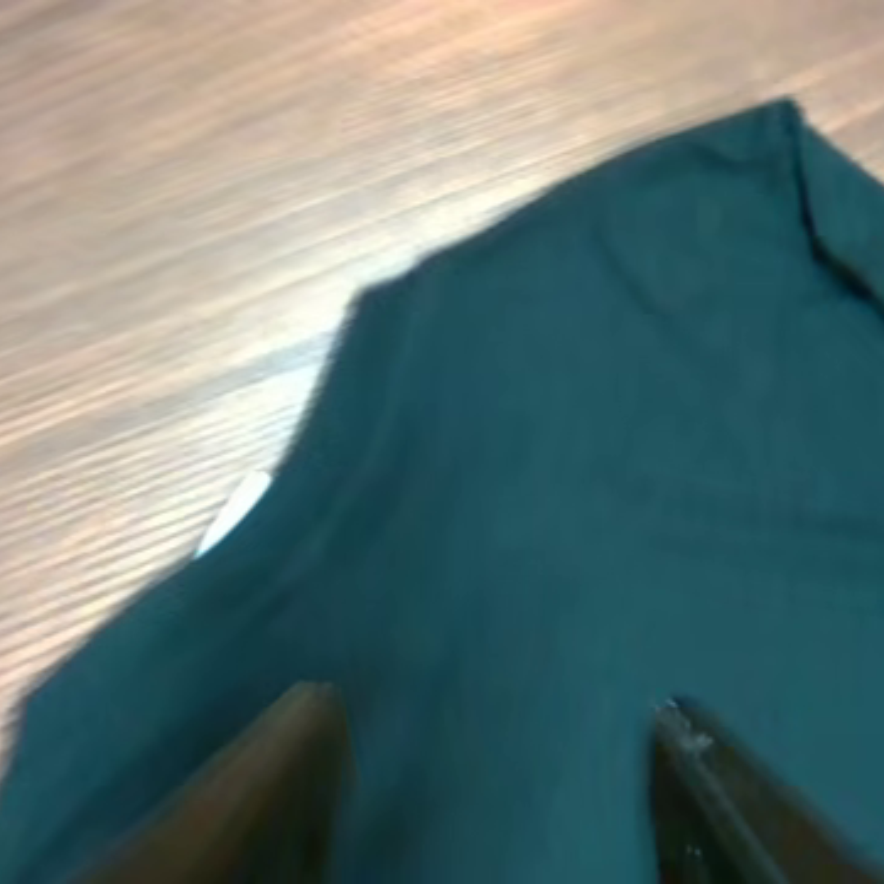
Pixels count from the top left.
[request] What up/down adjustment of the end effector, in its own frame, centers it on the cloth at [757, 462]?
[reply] Down 55 mm
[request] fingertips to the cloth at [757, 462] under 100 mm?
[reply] No
